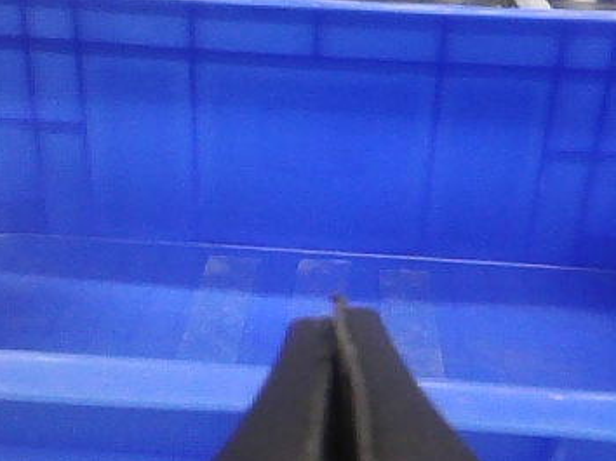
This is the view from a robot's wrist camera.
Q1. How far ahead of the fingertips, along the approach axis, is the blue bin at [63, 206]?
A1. In the pointing direction, the distance still to close between the jaws and the blue bin at [63, 206] is 14.8 inches.

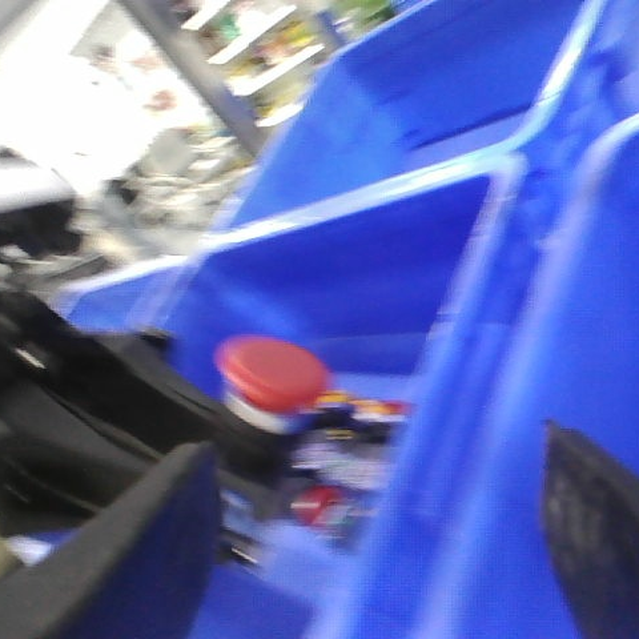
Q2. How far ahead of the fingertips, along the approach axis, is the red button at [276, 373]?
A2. In the pointing direction, the distance still to close between the jaws and the red button at [276, 373] is 3.4 inches.

